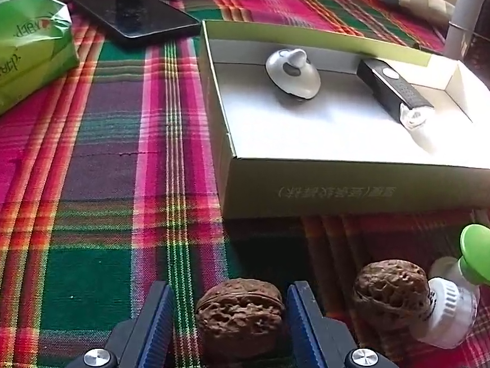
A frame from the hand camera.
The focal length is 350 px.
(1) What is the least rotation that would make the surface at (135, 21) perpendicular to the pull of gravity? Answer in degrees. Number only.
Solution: 1
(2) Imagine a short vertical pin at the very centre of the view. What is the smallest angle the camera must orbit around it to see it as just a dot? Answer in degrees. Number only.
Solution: 44
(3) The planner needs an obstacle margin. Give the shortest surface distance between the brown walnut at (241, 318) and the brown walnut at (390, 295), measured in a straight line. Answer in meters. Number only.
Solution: 0.031
